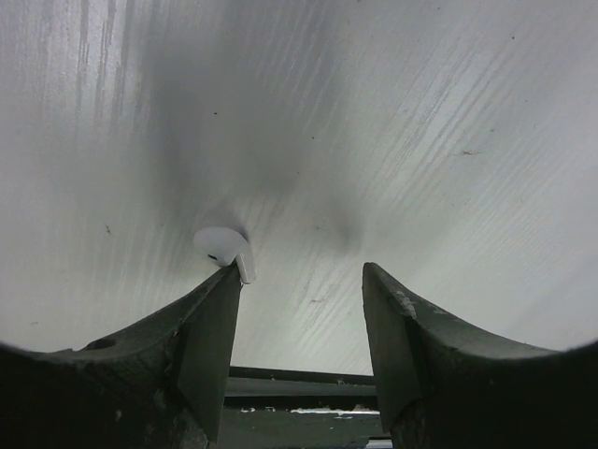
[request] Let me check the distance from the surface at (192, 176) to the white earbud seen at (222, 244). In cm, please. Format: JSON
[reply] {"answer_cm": 3.0}
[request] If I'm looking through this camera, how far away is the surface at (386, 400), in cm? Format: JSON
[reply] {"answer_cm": 10.6}
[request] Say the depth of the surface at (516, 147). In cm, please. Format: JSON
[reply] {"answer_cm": 13.7}
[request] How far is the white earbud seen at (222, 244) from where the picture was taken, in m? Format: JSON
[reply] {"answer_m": 0.137}
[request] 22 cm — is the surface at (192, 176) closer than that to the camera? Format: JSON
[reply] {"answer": true}
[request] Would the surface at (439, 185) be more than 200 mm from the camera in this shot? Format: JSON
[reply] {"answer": false}
